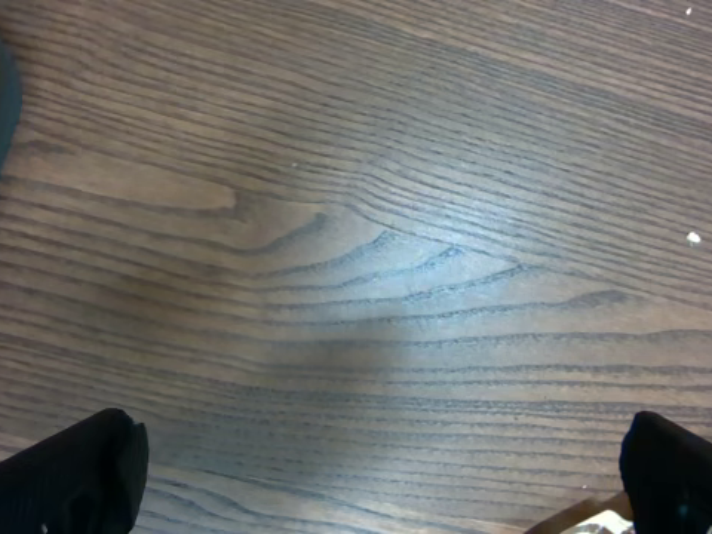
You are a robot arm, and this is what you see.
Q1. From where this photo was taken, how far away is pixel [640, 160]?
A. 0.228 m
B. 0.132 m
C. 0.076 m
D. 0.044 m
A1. A

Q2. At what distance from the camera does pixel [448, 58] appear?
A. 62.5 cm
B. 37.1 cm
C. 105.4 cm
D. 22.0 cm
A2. D

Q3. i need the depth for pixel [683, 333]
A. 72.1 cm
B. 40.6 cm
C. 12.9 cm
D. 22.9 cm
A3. D

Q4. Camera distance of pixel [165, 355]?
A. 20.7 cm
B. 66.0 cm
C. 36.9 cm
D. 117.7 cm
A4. A

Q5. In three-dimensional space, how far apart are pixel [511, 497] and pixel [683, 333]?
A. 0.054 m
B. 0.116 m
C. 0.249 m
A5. B

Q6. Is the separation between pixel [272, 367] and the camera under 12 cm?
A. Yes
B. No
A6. B

